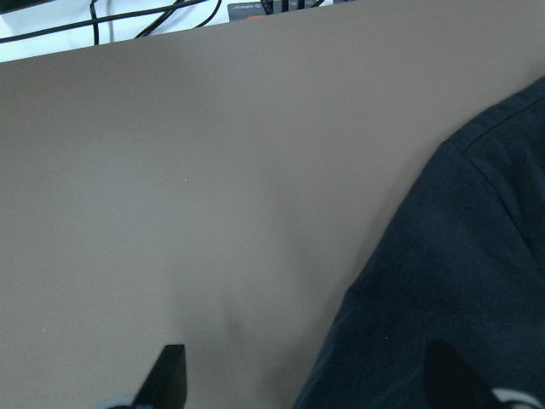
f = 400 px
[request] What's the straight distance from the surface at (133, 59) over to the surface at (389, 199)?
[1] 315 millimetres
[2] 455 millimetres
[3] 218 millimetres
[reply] [3] 218 millimetres
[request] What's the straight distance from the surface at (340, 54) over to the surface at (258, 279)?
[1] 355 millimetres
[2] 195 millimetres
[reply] [2] 195 millimetres
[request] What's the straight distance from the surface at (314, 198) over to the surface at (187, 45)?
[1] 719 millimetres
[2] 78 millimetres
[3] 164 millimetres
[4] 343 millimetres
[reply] [3] 164 millimetres
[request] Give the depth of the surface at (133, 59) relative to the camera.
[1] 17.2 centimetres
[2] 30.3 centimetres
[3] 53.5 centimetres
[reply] [2] 30.3 centimetres
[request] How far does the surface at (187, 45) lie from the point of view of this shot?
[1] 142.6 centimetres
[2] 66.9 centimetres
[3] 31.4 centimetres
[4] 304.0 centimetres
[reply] [3] 31.4 centimetres
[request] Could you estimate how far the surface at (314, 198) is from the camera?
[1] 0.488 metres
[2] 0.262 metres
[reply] [2] 0.262 metres
